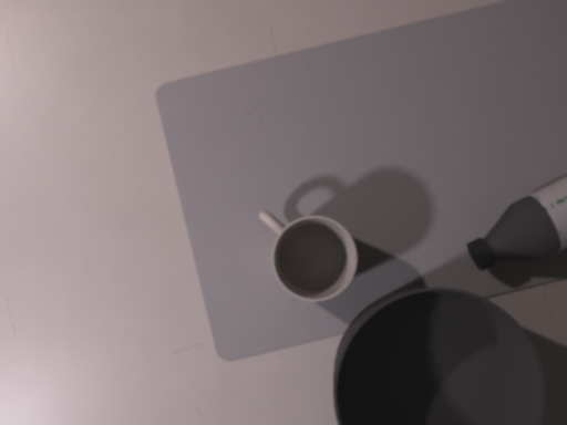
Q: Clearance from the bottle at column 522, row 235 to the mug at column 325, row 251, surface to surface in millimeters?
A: 114 mm
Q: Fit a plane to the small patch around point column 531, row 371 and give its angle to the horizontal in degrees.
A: 86 degrees
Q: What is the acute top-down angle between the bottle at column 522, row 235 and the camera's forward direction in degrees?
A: 66 degrees
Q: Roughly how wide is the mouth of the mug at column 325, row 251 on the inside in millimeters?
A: 73 mm
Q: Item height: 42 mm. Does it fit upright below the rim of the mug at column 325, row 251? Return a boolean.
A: true
